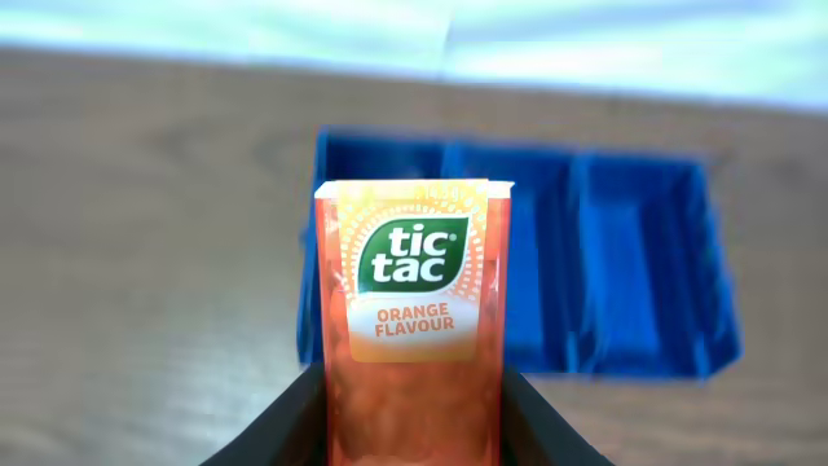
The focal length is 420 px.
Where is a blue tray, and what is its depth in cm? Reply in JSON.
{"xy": [619, 297], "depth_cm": 35.5}
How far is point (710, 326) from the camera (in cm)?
29.4
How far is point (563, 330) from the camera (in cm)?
31.0
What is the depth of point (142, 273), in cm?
32.8
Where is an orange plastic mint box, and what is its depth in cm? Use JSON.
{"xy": [412, 233], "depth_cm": 8.0}
